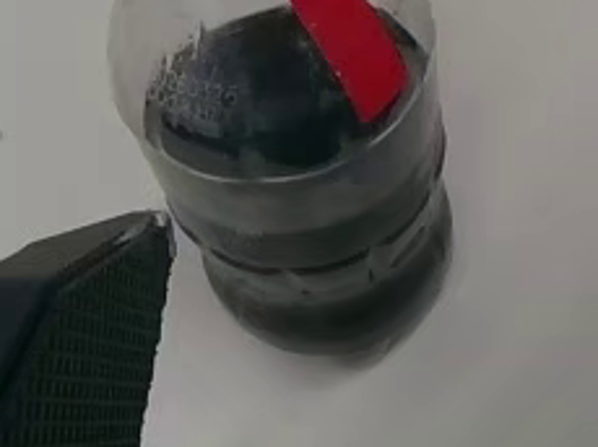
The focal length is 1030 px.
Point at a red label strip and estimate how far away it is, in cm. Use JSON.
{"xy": [347, 32], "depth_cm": 15.7}
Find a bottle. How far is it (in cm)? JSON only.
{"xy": [271, 37], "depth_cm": 15.6}
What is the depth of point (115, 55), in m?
0.175
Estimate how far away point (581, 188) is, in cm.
26.4
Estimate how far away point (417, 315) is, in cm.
24.8
